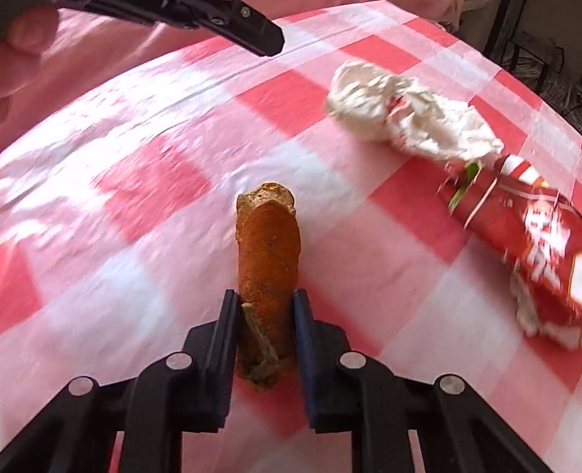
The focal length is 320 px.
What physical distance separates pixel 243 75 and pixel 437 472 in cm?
24.2

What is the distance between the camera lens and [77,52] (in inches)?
7.69

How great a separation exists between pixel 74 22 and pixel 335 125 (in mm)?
256

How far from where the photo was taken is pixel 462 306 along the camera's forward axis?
5.35 inches

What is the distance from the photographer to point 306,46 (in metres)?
0.238

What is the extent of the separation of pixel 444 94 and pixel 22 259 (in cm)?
30.8

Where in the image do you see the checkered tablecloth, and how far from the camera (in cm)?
(139,184), 16.0 cm

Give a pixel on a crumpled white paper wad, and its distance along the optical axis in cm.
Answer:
[408, 117], 16.6 cm

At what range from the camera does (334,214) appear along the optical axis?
15.8cm

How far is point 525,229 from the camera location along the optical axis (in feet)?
0.390

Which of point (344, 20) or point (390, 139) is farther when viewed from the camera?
point (344, 20)

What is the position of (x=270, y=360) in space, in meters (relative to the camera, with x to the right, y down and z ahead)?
(-0.006, 0.042, 0.105)

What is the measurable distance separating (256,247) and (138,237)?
67 mm

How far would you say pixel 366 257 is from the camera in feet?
0.482

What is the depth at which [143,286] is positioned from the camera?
133 millimetres

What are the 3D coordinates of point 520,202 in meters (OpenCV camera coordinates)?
(0.134, -0.018, 0.153)

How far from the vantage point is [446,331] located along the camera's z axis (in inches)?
5.11

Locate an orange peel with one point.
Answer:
(269,247)

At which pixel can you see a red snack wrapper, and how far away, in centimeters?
(538, 252), 11.4 centimeters

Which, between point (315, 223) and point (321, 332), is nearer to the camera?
point (321, 332)

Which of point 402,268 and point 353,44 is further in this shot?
point 353,44
